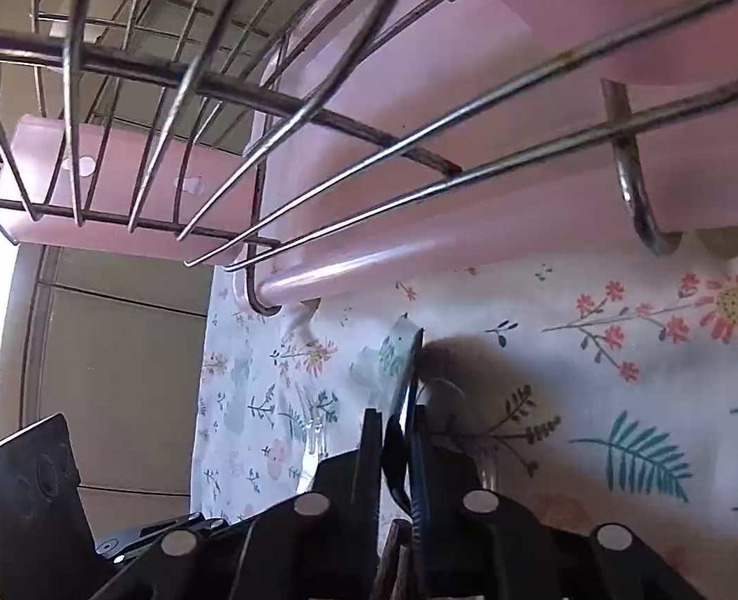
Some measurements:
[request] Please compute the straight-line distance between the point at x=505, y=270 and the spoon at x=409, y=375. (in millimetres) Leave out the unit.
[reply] 44
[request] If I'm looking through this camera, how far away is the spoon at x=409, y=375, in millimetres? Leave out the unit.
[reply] 133
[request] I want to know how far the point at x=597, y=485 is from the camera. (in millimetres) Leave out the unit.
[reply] 84
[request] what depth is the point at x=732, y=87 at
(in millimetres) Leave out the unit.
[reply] 39
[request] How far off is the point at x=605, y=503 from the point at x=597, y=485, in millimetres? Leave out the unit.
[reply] 5
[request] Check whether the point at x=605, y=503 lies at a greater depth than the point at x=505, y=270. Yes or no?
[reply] No.
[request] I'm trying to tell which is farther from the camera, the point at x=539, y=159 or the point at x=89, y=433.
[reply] point at x=89, y=433
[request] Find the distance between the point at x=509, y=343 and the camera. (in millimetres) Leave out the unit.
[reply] 113
